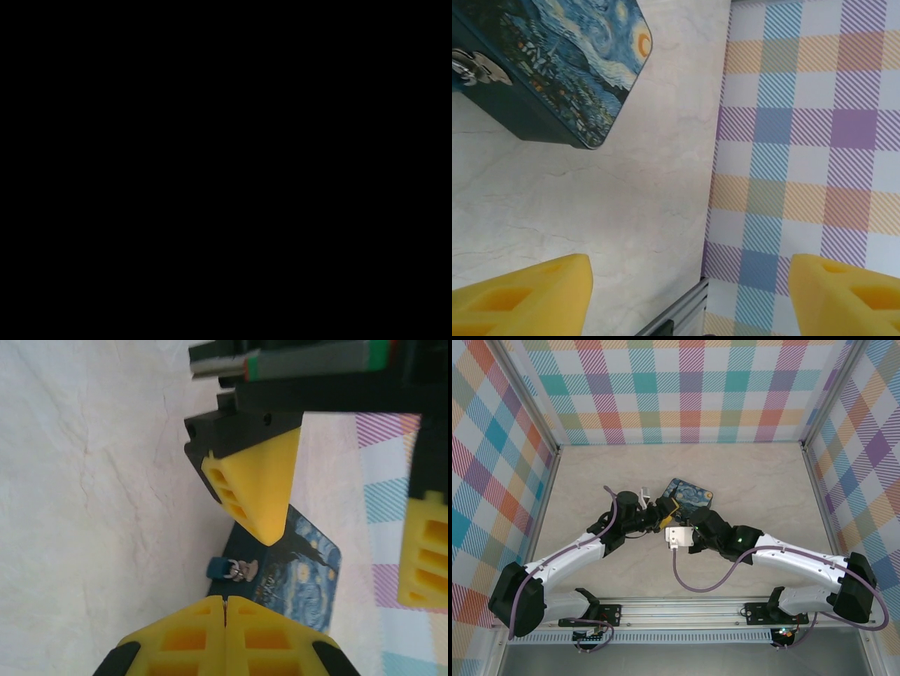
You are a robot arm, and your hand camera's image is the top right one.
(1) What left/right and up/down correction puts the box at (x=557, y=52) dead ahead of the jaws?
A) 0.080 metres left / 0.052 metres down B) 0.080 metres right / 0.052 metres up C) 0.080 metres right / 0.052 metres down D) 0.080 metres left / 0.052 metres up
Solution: D)
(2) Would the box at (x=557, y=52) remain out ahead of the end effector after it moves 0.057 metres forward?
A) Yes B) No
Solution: A)
